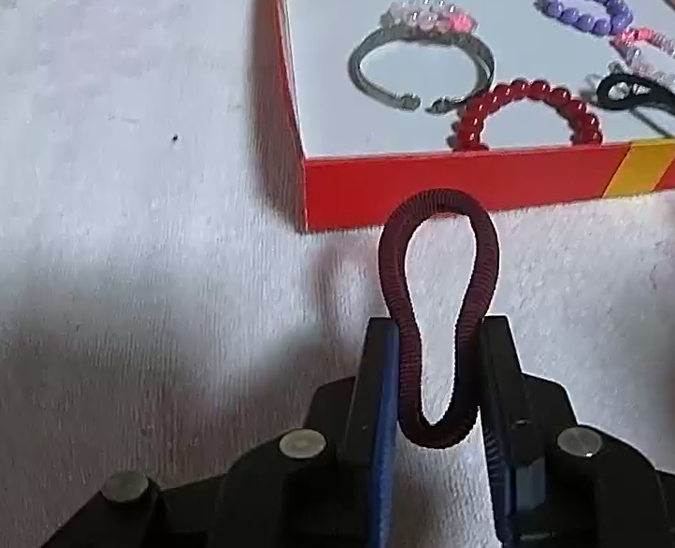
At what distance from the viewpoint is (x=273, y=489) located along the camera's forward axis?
73mm

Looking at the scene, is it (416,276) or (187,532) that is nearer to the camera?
(187,532)

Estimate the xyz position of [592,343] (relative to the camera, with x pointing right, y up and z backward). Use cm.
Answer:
(7.9, -2.4, -16.8)

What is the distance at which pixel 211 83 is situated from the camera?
0.250 metres

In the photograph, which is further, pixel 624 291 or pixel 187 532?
pixel 624 291

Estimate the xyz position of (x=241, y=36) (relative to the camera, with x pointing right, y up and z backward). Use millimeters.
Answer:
(-53, 120, -275)

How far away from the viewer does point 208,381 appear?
16.4 centimetres

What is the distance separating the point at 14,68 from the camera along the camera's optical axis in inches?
10.30

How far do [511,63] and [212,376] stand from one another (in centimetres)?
19.6

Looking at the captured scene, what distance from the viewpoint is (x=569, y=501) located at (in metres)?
0.072

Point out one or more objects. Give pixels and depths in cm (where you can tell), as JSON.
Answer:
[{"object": "shallow red box", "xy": [571, 175], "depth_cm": 18.8}, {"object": "silver bangle", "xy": [422, 70]}, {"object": "dark red coiled hair tie", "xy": [438, 295]}, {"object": "black hair tie", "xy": [655, 100]}, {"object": "red bead bracelet", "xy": [529, 114]}, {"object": "purple bead bracelet", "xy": [585, 7]}]

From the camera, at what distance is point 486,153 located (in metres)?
0.174

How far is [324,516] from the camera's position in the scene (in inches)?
2.90

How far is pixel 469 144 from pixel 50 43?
0.238 meters

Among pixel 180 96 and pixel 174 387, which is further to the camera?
pixel 180 96

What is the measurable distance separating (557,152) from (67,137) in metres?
0.199

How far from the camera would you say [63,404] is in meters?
0.157

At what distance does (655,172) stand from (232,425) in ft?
0.572
